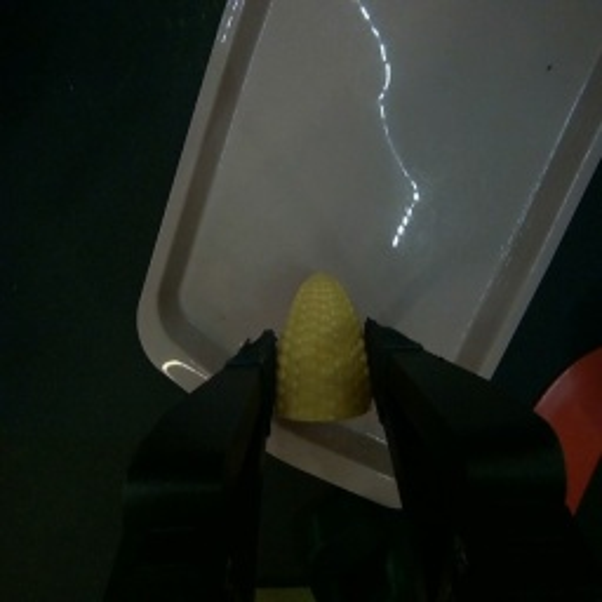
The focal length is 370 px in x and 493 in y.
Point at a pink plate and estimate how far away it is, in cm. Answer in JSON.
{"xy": [377, 142], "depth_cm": 16.1}
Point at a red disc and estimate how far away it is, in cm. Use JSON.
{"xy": [577, 424], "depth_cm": 18.1}
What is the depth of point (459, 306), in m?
0.17
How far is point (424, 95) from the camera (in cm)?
15.7
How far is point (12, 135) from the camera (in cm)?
16.5
